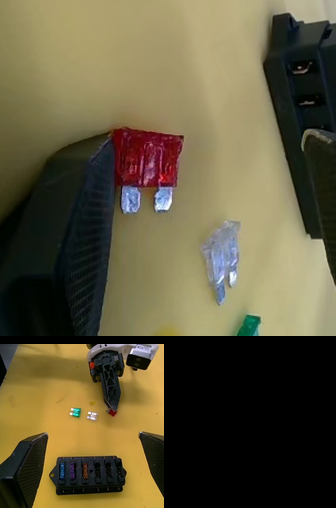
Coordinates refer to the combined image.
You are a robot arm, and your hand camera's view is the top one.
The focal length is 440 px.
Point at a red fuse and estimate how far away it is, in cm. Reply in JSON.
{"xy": [148, 160], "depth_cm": 9.8}
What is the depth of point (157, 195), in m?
0.102
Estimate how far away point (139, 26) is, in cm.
10.3
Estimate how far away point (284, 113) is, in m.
0.178
